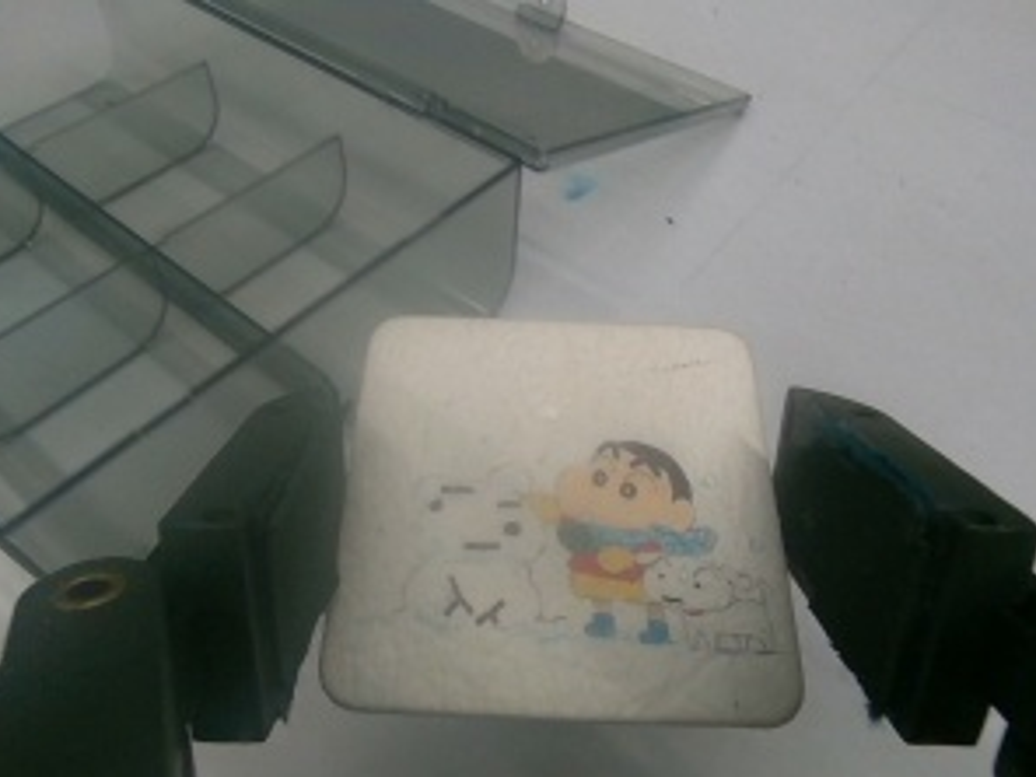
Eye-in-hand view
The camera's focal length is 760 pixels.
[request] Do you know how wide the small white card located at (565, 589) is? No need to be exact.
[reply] ~5 cm
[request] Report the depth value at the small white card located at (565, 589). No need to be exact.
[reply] ~8 cm
